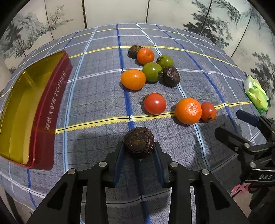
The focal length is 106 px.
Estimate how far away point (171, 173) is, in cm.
6.9
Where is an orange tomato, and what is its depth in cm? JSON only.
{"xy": [133, 80], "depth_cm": 15.0}
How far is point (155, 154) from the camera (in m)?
0.100
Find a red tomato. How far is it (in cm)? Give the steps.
Location: (155, 103)
Edge pixels: (143, 103), (166, 103)
Apparent size = 166 − 143 = 23 px
Physical size ≈ 3.2 cm
Distance = focal length × physical size ÷ apparent size = 106 × 3.2 ÷ 23 = 14.7 cm
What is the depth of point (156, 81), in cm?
18.8
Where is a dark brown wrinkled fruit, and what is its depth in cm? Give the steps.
Location: (138, 142)
Edge pixels: (131, 129), (147, 154)
Apparent size = √((147 − 131)² + (154 − 129)²) = 30 px
Physical size ≈ 3.2 cm
Distance = focal length × physical size ÷ apparent size = 106 × 3.2 ÷ 30 = 11.3 cm
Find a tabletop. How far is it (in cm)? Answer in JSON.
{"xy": [197, 56], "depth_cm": 26.5}
